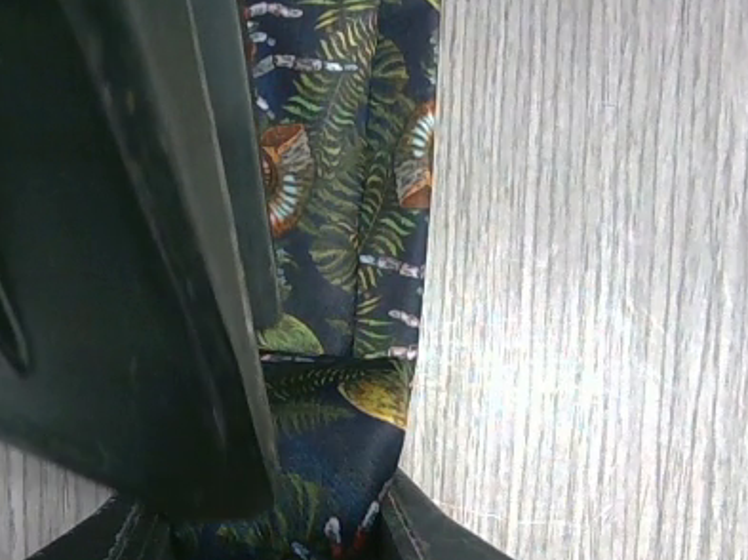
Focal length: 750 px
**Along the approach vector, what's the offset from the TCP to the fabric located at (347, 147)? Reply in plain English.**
Depth-wise, along the approach, the fabric located at (347, 147) lies in front of the fingers by 0.030 m.

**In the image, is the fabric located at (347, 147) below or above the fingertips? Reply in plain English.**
The fabric located at (347, 147) appears above the fingertips in the image.

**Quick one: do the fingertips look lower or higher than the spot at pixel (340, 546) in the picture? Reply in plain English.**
The fingertips are higher in the picture.

